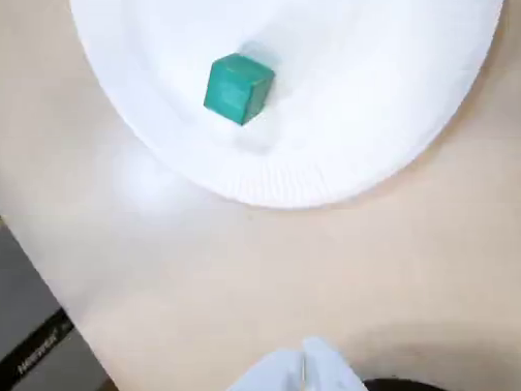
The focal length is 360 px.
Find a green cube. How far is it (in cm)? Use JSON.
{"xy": [239, 82], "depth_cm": 15.4}
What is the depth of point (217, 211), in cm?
23.7
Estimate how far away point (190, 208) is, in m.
0.246
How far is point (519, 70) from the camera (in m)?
0.131
